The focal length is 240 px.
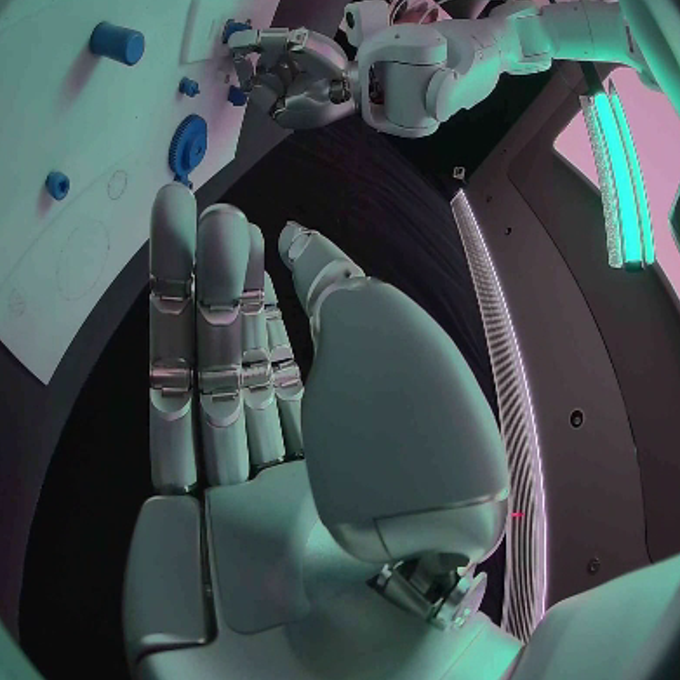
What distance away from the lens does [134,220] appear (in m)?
0.174

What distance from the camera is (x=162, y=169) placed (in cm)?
18.1

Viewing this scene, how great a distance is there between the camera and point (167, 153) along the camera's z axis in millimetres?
177

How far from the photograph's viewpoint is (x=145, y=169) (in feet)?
0.506

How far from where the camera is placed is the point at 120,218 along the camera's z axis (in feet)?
0.498

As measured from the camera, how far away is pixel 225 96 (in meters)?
0.214
